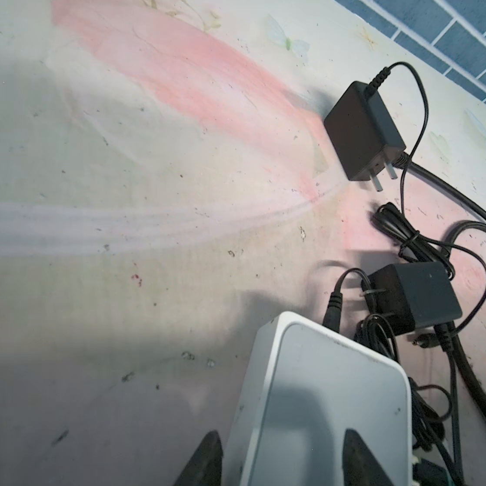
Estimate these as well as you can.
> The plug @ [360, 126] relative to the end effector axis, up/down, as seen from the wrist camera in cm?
Up 8.3 cm
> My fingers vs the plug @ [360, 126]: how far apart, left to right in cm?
Right 5.6 cm
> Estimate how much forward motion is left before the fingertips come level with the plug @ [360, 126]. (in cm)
Approximately 15.7 cm
